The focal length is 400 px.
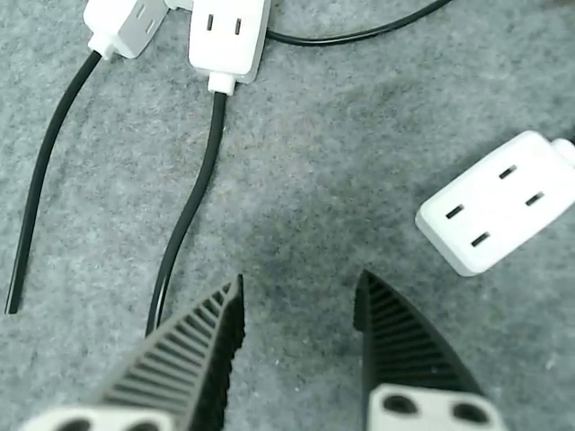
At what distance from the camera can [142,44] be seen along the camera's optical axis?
0.187 meters

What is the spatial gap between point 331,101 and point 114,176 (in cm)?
10.2

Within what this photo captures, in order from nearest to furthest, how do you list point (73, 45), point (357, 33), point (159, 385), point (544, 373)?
point (159, 385), point (544, 373), point (357, 33), point (73, 45)

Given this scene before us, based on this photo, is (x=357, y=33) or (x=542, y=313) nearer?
(x=542, y=313)

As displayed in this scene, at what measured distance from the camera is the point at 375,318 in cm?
10.6

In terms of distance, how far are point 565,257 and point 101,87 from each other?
7.99 inches

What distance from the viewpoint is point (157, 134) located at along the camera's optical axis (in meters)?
0.182

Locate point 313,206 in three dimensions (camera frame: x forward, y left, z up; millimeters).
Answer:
(162, -11, 4)

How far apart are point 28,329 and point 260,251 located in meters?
0.112

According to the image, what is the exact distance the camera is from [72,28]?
20.2 centimetres

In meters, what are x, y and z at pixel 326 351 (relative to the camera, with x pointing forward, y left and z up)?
(0.152, -0.015, -0.050)

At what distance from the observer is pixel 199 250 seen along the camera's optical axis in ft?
0.553

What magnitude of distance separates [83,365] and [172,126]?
11.0cm

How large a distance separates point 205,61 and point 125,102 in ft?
0.154

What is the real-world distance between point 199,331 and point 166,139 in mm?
107

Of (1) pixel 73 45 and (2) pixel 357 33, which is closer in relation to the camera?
(2) pixel 357 33

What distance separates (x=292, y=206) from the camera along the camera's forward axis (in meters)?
0.164

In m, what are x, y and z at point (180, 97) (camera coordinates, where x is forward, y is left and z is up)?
(0.183, 0.047, 0.054)

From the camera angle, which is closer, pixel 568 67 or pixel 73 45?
pixel 568 67

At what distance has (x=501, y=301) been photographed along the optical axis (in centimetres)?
14.1

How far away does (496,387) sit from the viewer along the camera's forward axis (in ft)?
0.450

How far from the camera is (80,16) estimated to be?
7.98 inches

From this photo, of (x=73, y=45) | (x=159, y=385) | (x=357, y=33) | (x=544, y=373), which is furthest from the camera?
(x=73, y=45)
